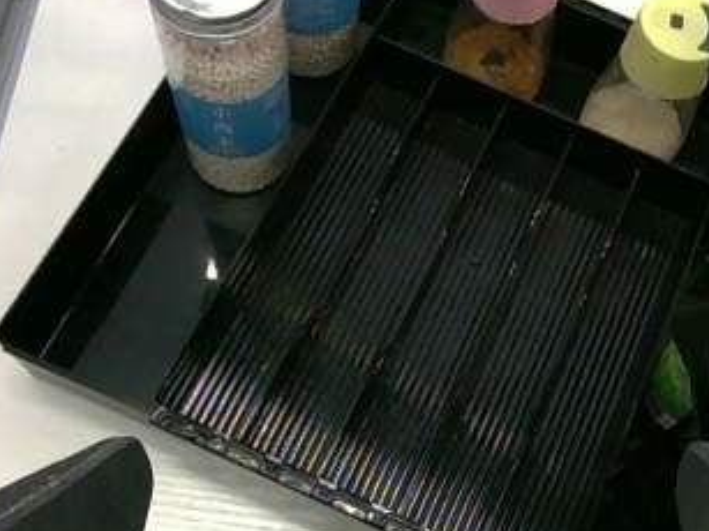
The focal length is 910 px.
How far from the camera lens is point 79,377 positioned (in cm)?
43.6

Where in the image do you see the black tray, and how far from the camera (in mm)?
(414, 365), 471 mm

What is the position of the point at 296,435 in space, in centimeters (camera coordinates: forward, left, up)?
(45.3, 2.8, -8.6)

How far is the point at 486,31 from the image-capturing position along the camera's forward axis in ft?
1.640

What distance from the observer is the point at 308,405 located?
1.508 feet

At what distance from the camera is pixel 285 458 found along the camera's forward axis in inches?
17.62

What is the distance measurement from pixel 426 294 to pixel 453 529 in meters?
0.128

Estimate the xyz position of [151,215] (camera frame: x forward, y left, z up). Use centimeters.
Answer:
(52.0, 11.1, 2.6)

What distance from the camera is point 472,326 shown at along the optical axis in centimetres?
48.2

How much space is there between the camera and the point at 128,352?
0.483 m

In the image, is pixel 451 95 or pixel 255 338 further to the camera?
pixel 451 95

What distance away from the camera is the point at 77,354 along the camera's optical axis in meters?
0.481

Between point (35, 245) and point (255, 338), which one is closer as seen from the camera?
point (255, 338)

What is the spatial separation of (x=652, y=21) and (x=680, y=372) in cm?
17.6

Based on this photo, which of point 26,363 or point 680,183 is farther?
point 680,183

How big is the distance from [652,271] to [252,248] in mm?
219

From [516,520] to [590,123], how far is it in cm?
23.4

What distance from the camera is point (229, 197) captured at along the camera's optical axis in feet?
1.724
